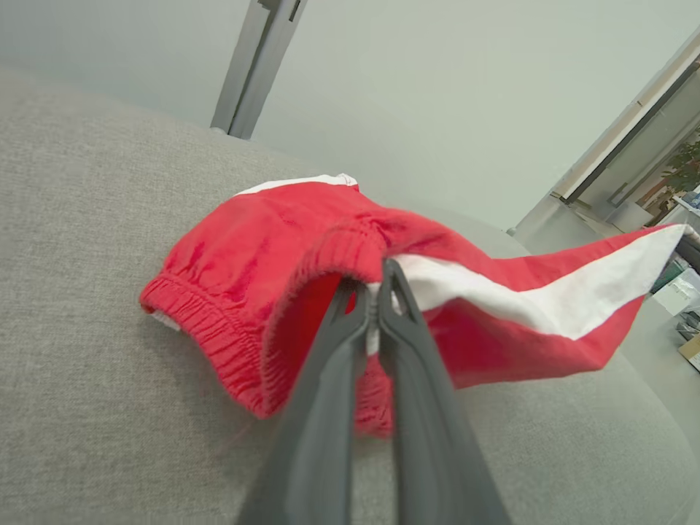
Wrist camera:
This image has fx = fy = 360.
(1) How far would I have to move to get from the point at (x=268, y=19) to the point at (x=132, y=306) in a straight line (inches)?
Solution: 22.8
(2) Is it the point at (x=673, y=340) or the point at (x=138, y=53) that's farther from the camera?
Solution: point at (x=673, y=340)
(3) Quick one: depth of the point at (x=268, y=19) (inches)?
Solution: 22.7
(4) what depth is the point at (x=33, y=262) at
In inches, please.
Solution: 7.0
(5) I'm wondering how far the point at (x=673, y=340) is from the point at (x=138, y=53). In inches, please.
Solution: 129.9
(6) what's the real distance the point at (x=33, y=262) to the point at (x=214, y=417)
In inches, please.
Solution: 4.7
